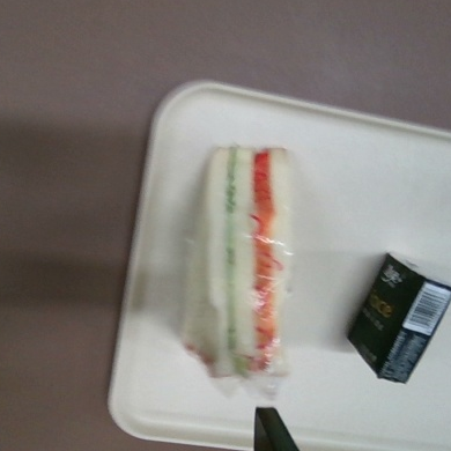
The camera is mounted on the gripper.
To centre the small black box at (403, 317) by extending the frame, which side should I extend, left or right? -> right
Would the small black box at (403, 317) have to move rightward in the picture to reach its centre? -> no
